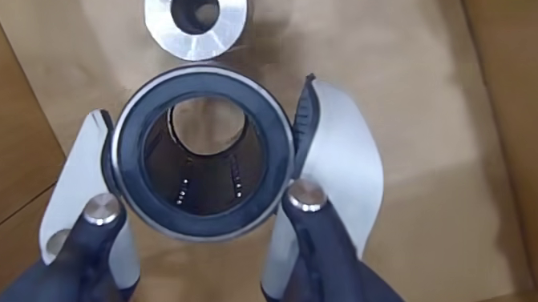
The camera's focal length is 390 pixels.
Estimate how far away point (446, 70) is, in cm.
17.5
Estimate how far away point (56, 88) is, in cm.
21.0
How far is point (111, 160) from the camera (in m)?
0.105
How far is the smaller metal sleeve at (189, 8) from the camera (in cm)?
14.4
